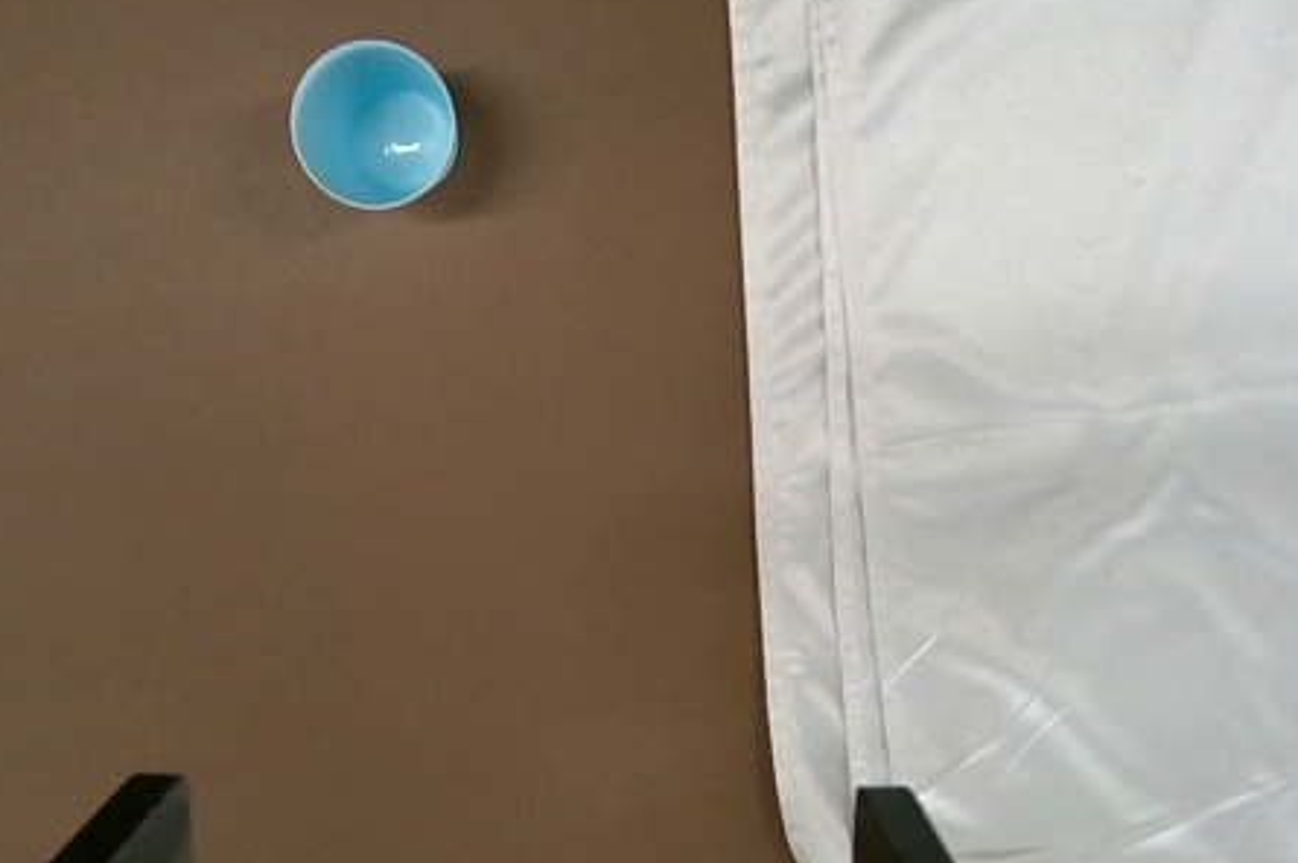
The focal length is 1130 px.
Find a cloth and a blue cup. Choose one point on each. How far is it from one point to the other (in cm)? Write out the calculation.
Cloth: at (1127, 27), depth ≈ 58.4 cm
Blue cup: at (374, 115), depth ≈ 57.7 cm
Gap across the image ≈ 39.2 cm
Depth gap = 58.4 - 57.7 = 0.7 cm
Distance = sqrt(gap across the image^2 + depth gap^2) = sqrt(39.2^2 + 0.7^2) = 39.2 cm
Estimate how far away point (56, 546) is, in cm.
63.2
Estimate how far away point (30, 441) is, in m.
0.62
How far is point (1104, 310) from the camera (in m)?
0.60
